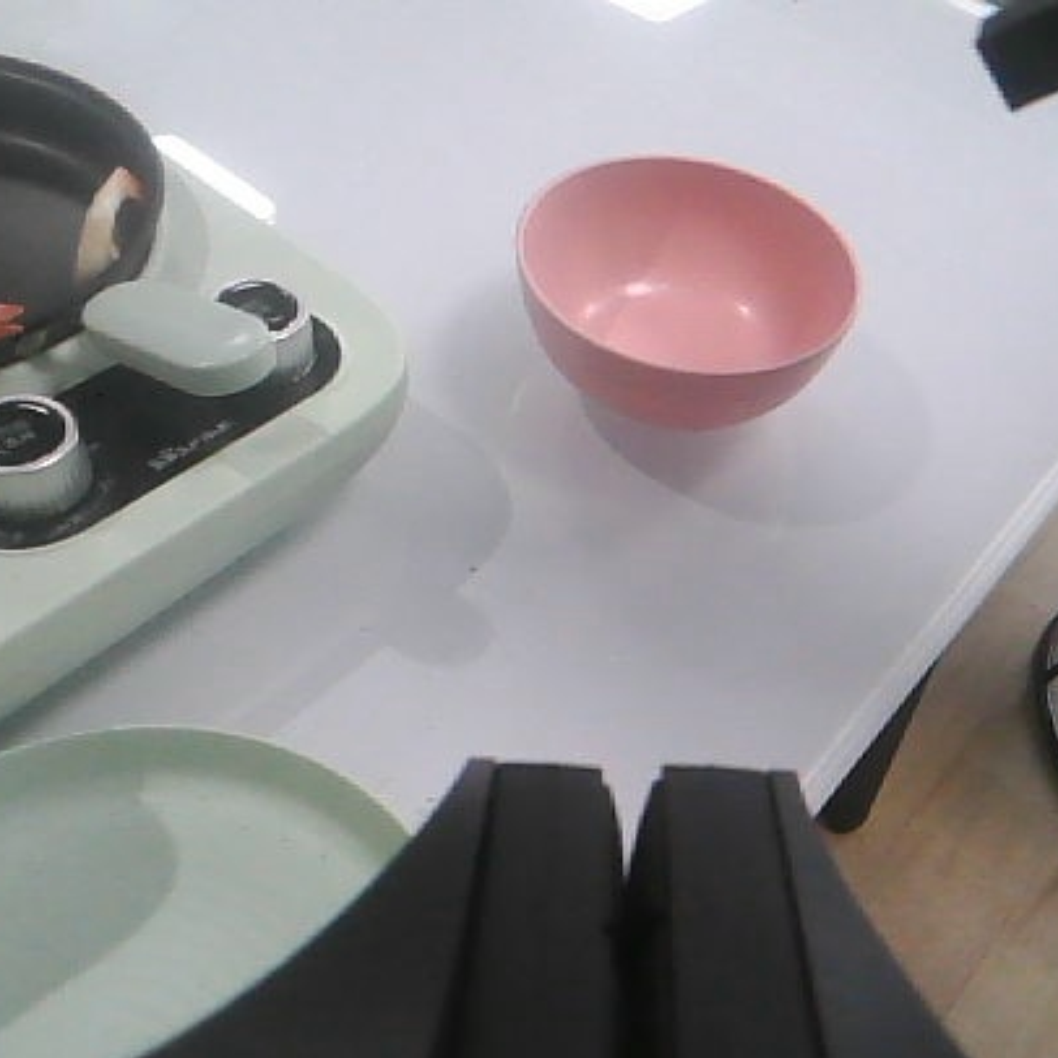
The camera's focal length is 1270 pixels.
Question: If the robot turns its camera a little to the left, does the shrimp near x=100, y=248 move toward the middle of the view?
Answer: Yes

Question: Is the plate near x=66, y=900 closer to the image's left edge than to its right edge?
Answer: Yes

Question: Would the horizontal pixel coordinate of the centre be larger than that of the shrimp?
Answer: Yes

